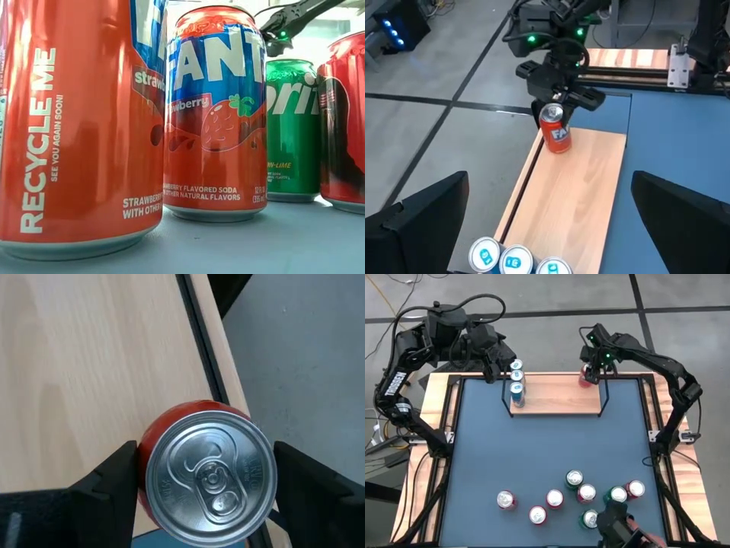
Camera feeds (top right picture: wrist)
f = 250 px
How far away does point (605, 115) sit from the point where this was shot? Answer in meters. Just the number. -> 0.718
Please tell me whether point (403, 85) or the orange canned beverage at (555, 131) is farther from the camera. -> point (403, 85)
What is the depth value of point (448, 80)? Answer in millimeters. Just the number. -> 2370
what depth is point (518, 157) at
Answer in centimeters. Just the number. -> 171.2
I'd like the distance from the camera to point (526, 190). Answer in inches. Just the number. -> 22.7
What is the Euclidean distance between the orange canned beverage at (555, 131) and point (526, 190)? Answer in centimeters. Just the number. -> 15.4
